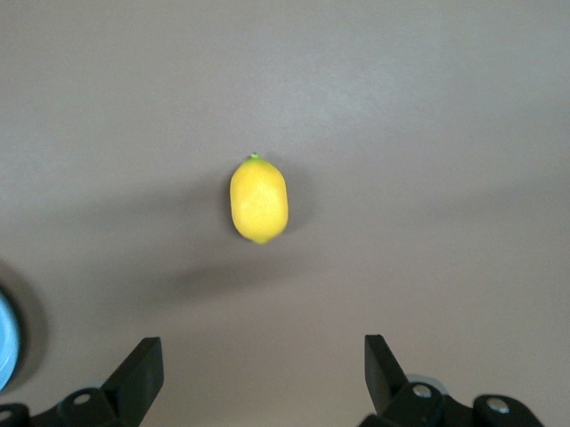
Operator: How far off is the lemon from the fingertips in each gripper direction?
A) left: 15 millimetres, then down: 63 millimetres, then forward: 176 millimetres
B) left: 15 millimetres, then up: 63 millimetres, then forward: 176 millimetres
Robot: B
